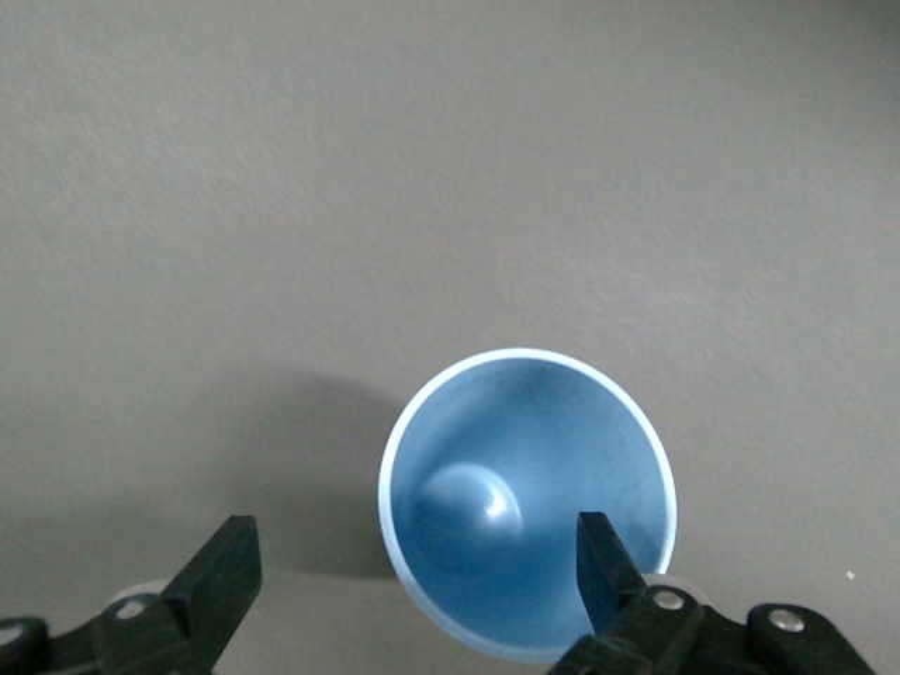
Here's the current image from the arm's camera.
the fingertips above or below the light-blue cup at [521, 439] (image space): below
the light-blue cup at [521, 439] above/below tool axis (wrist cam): up by 24 millimetres
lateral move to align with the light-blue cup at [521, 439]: right by 35 millimetres
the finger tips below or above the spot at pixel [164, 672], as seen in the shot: above
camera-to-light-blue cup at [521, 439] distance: 199 millimetres
